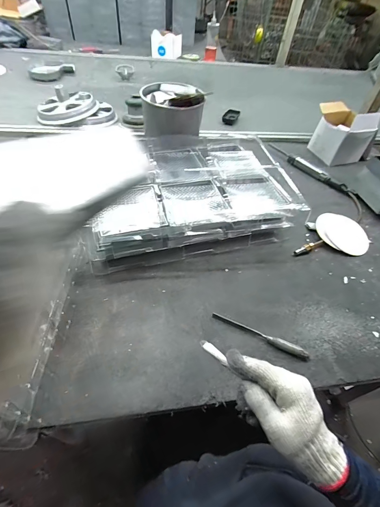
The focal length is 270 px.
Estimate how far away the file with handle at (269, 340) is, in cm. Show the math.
Endpoints: (212, 316), (310, 357)
True size ≈ 19.4 cm
Size in the image = sqrt((310 - 212)^2 + (357 - 316)^2) = 106 px
Distance = focal length * true size / size in the image = 270 * 19.4 / 106 = 49.4 cm
